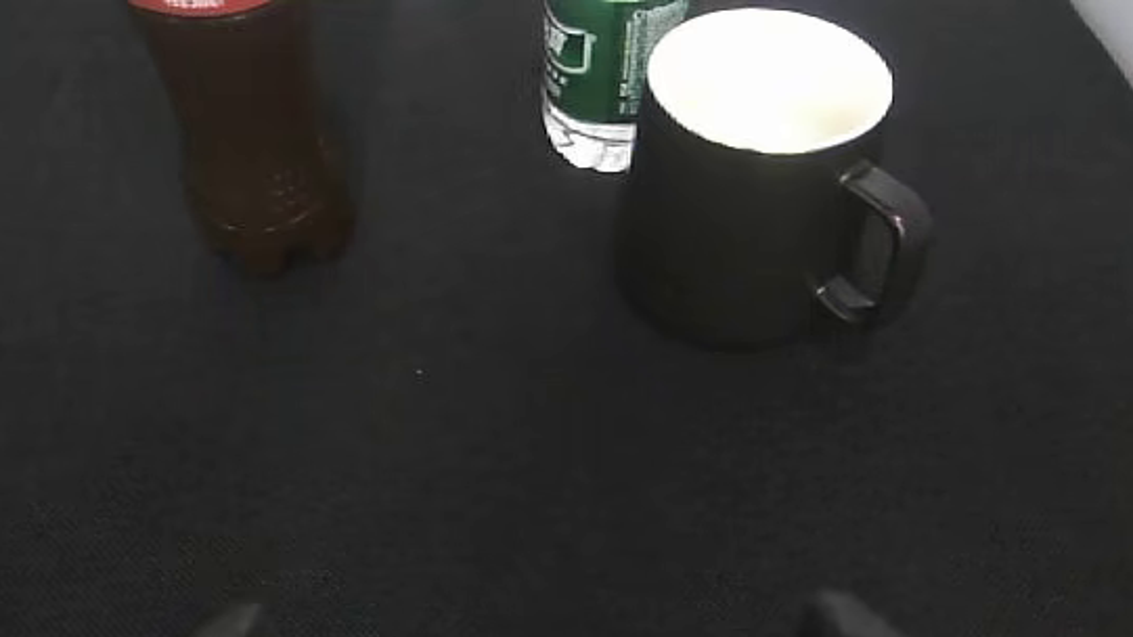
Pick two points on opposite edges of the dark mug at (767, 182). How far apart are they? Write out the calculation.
Actual span ≈ 10.2 cm
Edge pixels: (634, 155), (929, 215)
Apparent span = √((929 - 634)² + (215 - 155)²) = 301 px
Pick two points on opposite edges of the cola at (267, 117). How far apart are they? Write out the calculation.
Actual span ≈ 5.2 cm
Edge pixels: (181, 144), (323, 101)
Apparent span = √((323 - 181)² + (144 - 101)²) = 148 px
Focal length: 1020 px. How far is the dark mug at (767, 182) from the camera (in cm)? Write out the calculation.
Distance from the camera = focal length · actual span / apparent span = 1020 · 10.2 / 301 = 34.6 cm
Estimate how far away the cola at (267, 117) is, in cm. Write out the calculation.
Distance from the camera = focal length · actual span / apparent span = 1020 · 5.2 / 148 = 35.8 cm
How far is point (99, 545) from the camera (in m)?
0.334
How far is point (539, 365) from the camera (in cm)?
38.1
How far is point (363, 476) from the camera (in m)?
0.350
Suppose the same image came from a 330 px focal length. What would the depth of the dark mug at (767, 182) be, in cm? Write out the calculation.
Distance from the camera = focal length · actual span / apparent span = 330 · 10.2 / 301 = 11.2 cm
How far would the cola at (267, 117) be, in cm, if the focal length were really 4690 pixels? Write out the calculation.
Distance from the camera = focal length · actual span / apparent span = 4690 · 5.2 / 148 = 164.8 cm
